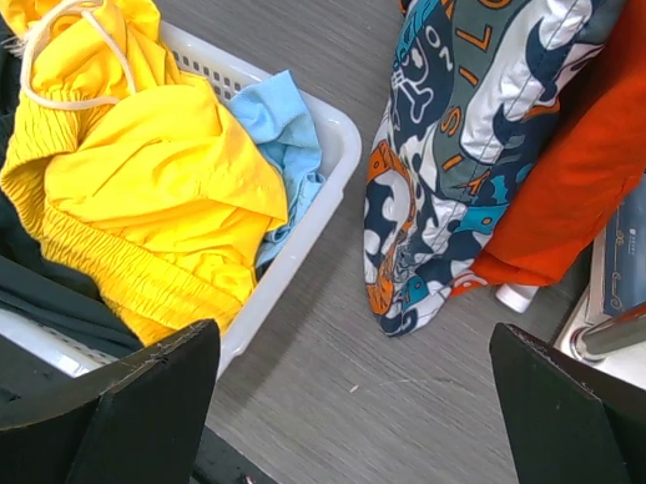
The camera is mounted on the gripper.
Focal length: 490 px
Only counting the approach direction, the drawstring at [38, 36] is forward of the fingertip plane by 26 cm.
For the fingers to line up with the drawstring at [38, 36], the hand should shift 22 cm to the left.
